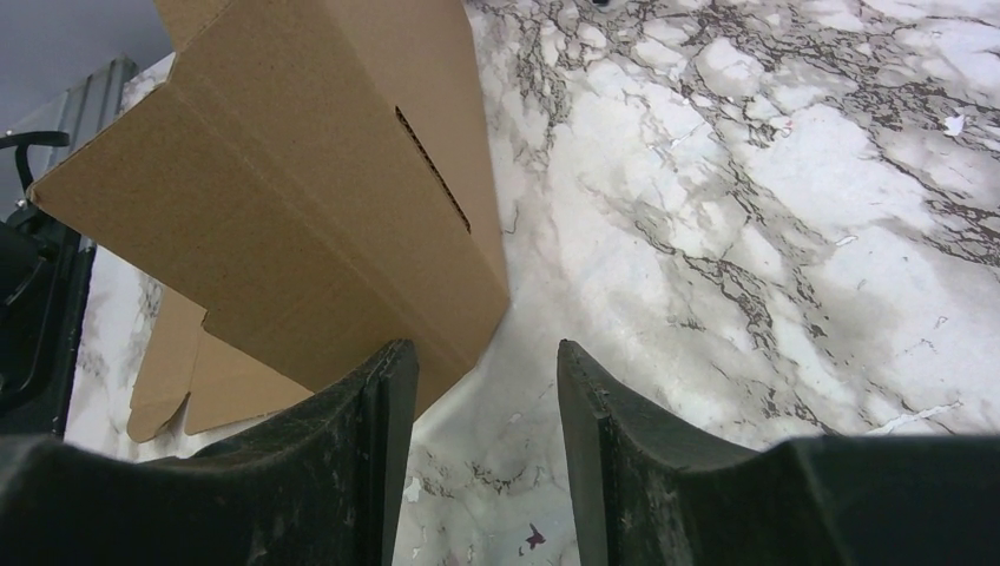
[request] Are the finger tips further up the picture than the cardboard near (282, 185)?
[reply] No
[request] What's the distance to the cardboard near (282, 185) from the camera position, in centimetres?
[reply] 10.2 cm
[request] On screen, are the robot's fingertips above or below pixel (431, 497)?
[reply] Above
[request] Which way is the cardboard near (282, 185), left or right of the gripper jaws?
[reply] Left
